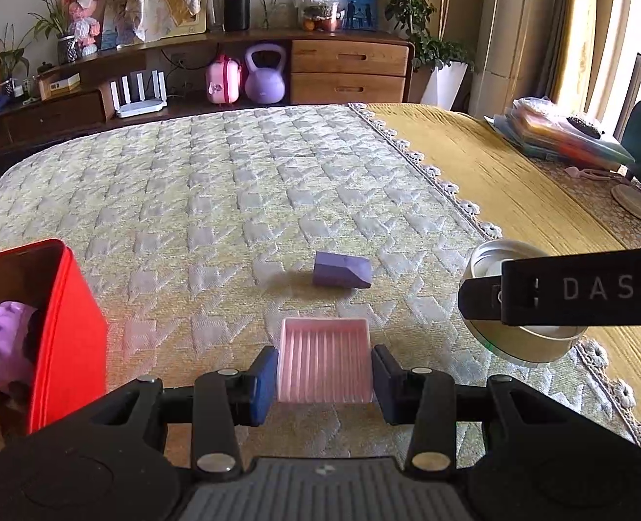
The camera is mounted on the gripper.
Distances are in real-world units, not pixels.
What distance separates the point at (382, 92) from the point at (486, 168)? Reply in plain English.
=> The Euclidean distance from the point at (382, 92) to the point at (486, 168) measures 126.0 centimetres.
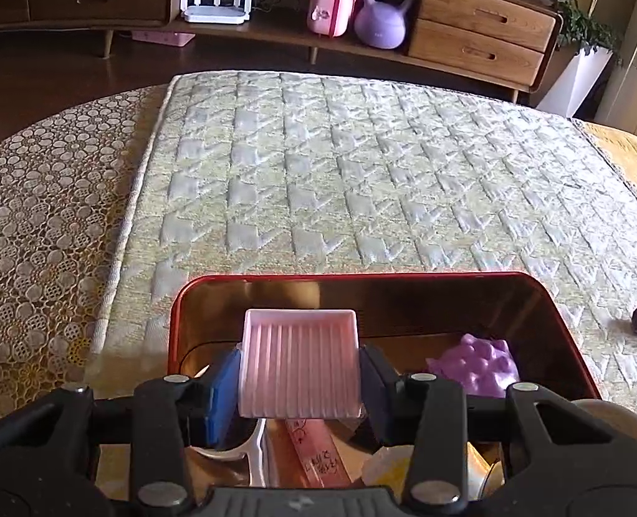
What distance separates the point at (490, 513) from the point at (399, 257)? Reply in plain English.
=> The Euclidean distance from the point at (490, 513) to the point at (399, 257) measures 26.2 centimetres.
